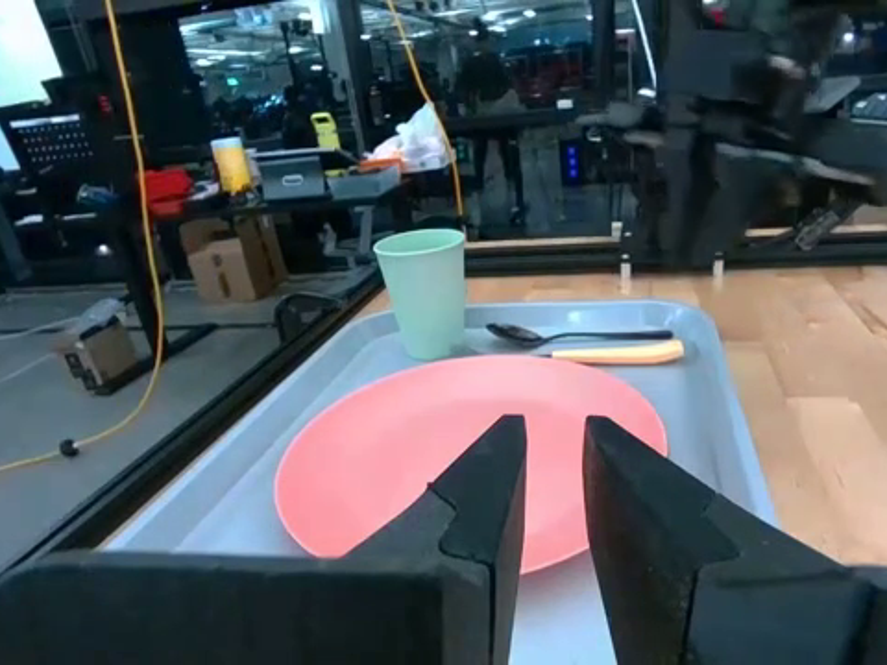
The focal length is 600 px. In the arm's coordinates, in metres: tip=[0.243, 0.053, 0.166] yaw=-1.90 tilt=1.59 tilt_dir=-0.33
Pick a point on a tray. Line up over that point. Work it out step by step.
Tray: pixel (211, 516)
Going straight down, the gripper lands: below the image
Error right in the image ≈ -0.207 m
Error up in the image ≈ 0.218 m
Image right, in the arm's axes = (cos(yaw), sin(yaw)) = (cos(-1.90), sin(-1.90)) = (-0.323, -0.946)
Image up, in the arm's axes = (-sin(yaw), cos(yaw)) = (0.946, -0.323)
Move = error right × image right + error up × image up = -0.207 × (-0.323, -0.946) + 0.218 × (0.946, -0.323) = (0.273, 0.125) m
Goal = tip + move = (0.243, 0.053) + (0.273, 0.125) = (0.516, 0.178) m
Length of the move = √(0.273² + 0.125²) = 0.300 m
Already lined up (within 0.02 m)? 0.300 ≥ 0.02, so no
